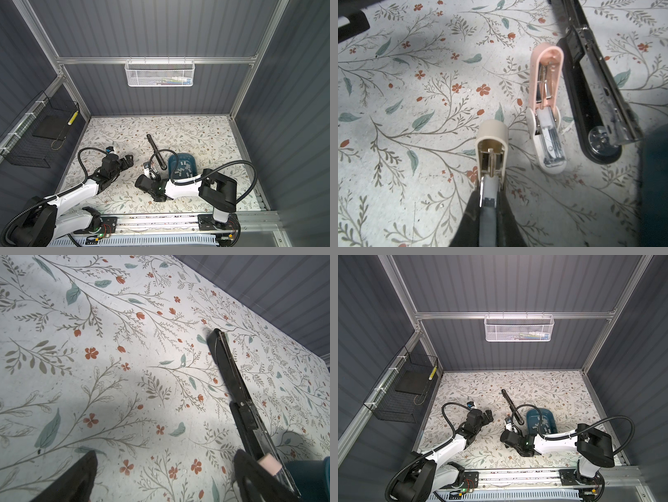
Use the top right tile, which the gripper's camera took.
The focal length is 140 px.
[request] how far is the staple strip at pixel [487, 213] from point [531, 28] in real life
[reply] From point [531, 28] to the staple strip at pixel [487, 213] it is 22.8 centimeters.
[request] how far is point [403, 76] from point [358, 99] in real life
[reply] From point [358, 99] to point [403, 76] it is 6.5 centimeters.
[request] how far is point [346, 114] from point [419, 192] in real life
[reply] From point [419, 192] to point [346, 114] it is 14.3 centimeters.
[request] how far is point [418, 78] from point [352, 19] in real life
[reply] From point [352, 19] to point [418, 78] it is 7.9 centimeters.
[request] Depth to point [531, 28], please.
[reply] The distance between the lens and point [531, 28] is 20.9 centimeters.
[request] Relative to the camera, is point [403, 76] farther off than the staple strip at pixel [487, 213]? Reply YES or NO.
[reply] YES.
